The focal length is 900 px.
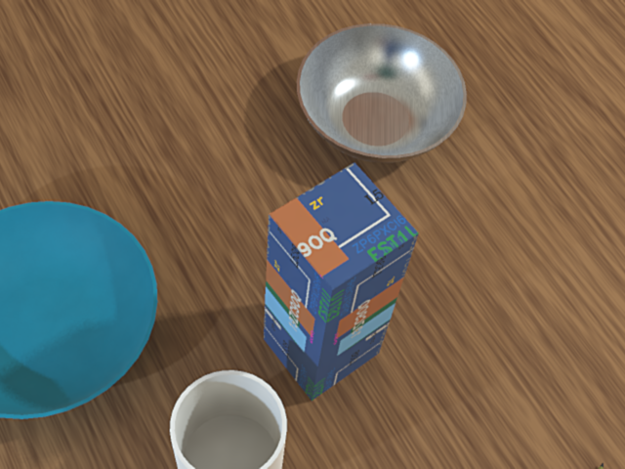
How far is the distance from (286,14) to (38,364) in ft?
1.44

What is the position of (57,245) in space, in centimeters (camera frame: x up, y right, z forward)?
(-1.0, -21.8, 77.0)

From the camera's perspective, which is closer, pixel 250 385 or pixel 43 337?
pixel 250 385

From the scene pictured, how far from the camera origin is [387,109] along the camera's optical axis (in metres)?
0.88

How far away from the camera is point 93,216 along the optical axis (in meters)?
0.76

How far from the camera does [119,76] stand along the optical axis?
2.892ft

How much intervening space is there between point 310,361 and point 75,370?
195 mm

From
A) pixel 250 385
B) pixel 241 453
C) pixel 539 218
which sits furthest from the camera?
pixel 539 218

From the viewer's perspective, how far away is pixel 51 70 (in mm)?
880

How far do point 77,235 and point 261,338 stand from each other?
180mm

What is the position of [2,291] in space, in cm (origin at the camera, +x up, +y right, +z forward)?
(-4.8, -25.9, 75.5)

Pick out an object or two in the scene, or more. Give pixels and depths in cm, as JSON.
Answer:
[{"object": "box", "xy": [333, 277], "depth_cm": 55.8}, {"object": "bowl", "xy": [34, 310], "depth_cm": 74.9}]

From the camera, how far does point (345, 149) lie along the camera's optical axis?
2.607ft

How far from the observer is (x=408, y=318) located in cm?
77.2

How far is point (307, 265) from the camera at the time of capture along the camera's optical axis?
0.57 metres

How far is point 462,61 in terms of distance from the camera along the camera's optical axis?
92.0 cm

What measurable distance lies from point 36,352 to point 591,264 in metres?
0.48
